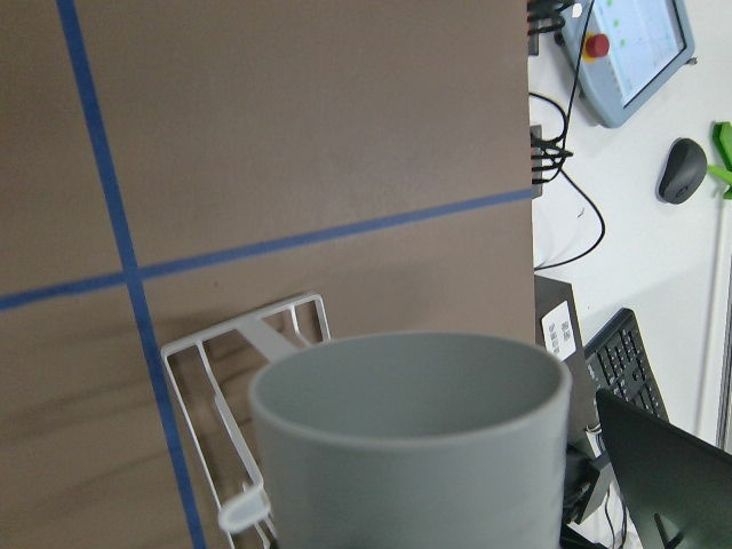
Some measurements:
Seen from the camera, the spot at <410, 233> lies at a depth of 49.2 cm.
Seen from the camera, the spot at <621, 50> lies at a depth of 69.9 cm.
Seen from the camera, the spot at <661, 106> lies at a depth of 80.8 cm.
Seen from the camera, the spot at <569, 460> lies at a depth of 78.2 cm.
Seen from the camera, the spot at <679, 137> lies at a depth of 84.8 cm.
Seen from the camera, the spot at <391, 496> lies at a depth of 9.6 cm.
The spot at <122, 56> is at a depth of 34.8 cm.
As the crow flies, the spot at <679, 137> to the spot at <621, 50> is 23.6 cm.
